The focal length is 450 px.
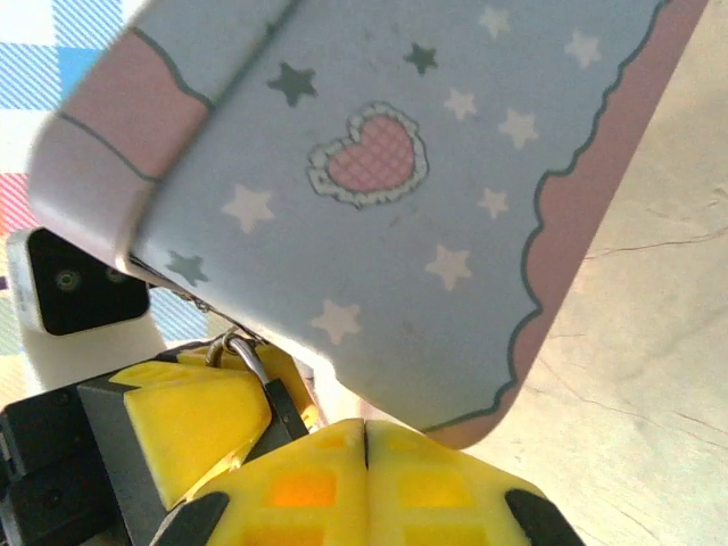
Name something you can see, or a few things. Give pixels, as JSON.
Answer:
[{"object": "pastel blue rectangular tin", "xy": [387, 192]}]

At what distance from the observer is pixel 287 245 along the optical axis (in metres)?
0.070

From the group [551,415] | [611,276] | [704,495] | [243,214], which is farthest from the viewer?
[551,415]

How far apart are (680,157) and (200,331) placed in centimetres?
70.1

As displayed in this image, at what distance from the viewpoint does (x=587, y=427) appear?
0.158 m

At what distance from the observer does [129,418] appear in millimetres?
121

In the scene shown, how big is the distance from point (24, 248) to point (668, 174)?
20.5 cm

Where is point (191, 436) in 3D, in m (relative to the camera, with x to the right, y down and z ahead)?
(-0.045, 0.044, 0.120)

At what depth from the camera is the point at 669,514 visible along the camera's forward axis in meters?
0.129

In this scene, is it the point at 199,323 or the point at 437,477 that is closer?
the point at 437,477

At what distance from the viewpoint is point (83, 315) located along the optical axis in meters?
0.168

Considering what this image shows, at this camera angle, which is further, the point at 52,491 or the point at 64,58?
the point at 64,58

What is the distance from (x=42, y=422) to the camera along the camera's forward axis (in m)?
0.149

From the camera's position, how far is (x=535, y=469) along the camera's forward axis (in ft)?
0.617

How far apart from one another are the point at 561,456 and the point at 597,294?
68 millimetres

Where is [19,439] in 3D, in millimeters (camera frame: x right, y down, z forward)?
(-111, 54, 144)

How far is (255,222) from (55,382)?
147 mm

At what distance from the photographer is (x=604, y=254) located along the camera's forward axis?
0.480 feet
